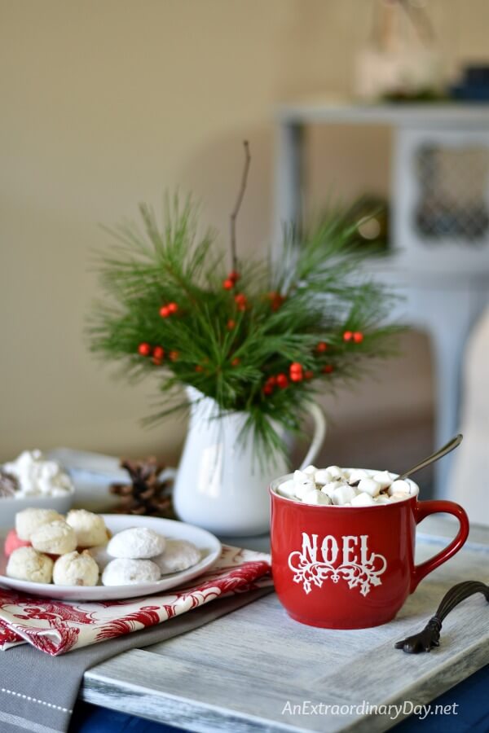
Work out how far the pile of marshmallows in mug seen at x=345, y=487 is from the pinecone seen at x=143, y=489. Use millimeters. Just the number.
Answer:
318
What's the z-distance of the silver spoon from the camera? Use millimeters. Just the number.
Answer:
1130
depth of the red mug seen at x=350, y=558
Use millimeters. Just the number.
Answer:
1074
what is distance of the pinecone seen at x=143, y=489 to the camera
Use millimeters. Just the number.
Answer:
1366
Roughly how much farther back than point x=354, y=556 is point x=159, y=247? Use millimeters. Just the number.
Answer:
185
Tell me the distance between the camera and the pile of marshmallows in mug seen at x=345, y=487. Use millimeters. Just the number.
Answer:
1091
